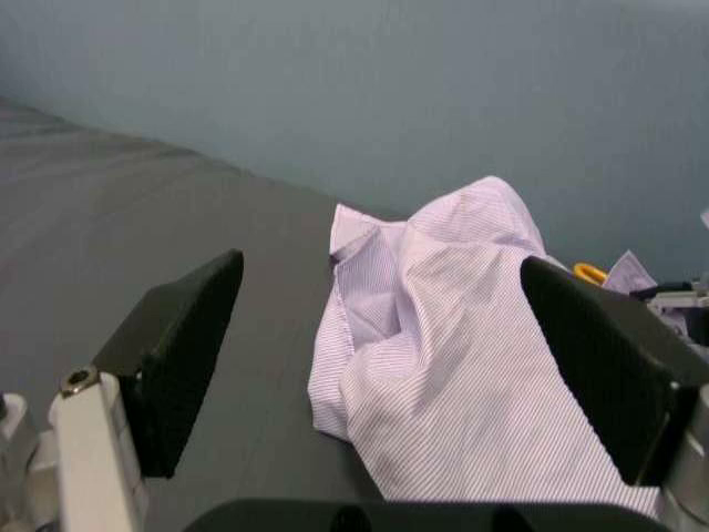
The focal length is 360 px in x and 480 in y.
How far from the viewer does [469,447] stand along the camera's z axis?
24.0 cm

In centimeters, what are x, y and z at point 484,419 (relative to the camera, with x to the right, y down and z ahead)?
(9.5, 8.0, 25.6)

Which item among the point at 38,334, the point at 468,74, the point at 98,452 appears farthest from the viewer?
the point at 468,74

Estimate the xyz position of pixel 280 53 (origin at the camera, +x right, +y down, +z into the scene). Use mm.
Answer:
(-125, -290, 651)

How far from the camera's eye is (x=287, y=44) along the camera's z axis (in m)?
0.645

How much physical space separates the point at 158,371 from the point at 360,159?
0.623 metres

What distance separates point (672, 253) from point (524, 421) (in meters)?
0.581

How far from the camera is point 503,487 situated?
23.4 cm

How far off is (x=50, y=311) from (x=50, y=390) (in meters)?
0.078

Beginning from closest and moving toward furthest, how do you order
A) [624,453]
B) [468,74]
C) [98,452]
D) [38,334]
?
[98,452]
[624,453]
[38,334]
[468,74]

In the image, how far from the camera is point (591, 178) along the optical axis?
61.9 centimetres

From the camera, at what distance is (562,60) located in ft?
1.902

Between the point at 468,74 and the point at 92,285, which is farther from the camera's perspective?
the point at 468,74

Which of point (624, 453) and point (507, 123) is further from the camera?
point (507, 123)

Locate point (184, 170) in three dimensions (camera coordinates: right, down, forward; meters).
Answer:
(-0.281, -0.125, 0.613)

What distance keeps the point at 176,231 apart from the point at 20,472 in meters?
0.415

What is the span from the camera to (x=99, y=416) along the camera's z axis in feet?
0.220

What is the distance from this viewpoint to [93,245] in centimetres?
39.6

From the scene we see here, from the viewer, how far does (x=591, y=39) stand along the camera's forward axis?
22.29 inches

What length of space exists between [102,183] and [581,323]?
0.582 meters

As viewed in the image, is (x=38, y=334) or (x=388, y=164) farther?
(x=388, y=164)

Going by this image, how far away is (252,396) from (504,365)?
0.685 feet

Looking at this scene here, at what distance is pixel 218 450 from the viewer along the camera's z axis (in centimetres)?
26.6
